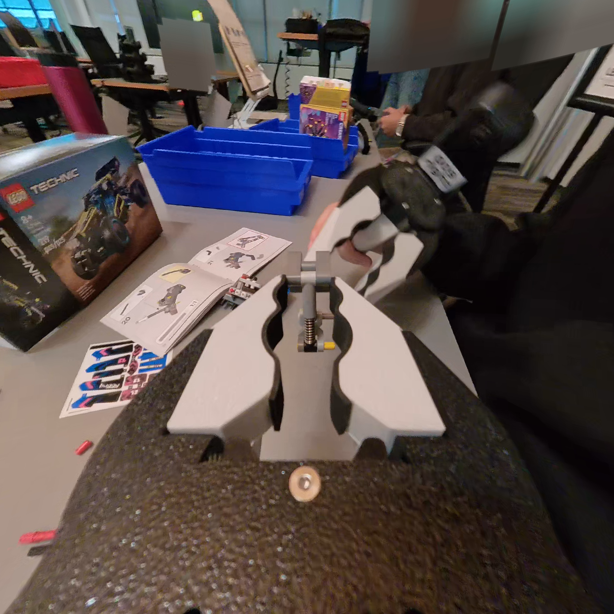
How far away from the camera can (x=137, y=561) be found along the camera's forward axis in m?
0.041

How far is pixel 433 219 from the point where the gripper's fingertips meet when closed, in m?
0.156

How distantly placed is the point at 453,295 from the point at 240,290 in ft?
0.935

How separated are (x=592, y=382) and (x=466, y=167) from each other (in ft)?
0.583

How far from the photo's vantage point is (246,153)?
61.7 centimetres

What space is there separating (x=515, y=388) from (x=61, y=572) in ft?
0.898

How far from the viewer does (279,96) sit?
4998 mm

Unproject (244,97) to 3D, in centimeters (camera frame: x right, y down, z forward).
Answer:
(-118.9, -401.4, 492.5)

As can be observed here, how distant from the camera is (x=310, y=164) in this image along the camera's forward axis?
1.925 feet

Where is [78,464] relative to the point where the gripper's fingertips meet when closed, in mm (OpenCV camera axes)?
(-174, 135, 44)

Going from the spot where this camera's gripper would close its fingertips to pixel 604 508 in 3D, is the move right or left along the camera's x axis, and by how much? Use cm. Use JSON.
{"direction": "right", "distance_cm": 19.0}

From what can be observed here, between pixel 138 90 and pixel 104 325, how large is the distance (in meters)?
3.494

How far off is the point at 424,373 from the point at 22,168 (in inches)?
14.76

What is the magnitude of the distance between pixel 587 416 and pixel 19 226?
0.475 meters

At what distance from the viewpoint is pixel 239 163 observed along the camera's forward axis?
1.451 feet

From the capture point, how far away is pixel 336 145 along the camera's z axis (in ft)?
2.257

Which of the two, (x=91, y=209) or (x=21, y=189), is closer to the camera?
(x=21, y=189)

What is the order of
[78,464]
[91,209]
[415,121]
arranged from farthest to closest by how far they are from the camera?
1. [415,121]
2. [91,209]
3. [78,464]

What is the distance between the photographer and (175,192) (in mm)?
506

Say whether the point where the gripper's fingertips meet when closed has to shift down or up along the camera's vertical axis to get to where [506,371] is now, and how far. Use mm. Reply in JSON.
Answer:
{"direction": "down", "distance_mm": 71}

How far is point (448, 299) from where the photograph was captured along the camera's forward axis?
368 millimetres

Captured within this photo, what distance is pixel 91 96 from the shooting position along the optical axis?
489 mm

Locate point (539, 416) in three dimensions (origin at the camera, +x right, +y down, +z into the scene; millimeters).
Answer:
(173, 82, 192)

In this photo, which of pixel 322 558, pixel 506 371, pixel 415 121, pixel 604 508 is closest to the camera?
pixel 322 558

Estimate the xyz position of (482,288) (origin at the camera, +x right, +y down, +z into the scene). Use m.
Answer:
(0.219, -0.023, 0.322)

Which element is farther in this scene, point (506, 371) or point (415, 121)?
point (415, 121)

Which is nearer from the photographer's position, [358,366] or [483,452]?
[483,452]
